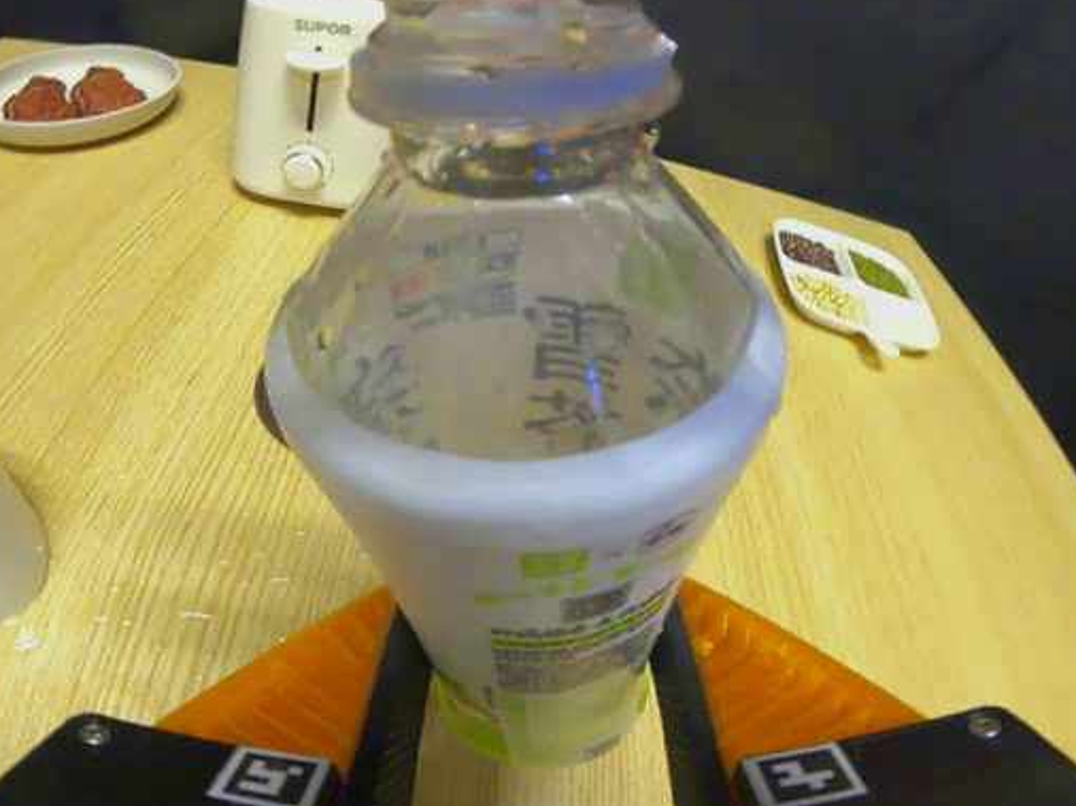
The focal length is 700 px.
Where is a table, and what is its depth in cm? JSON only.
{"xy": [145, 277], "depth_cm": 36.1}
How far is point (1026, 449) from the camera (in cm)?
42.6
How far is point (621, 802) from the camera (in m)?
0.189
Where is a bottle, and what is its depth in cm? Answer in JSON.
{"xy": [526, 362], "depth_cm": 6.7}
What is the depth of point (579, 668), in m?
0.098
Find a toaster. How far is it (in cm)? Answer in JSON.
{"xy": [305, 92], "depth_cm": 38.1}
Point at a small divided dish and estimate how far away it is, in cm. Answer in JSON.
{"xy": [862, 286], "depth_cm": 53.3}
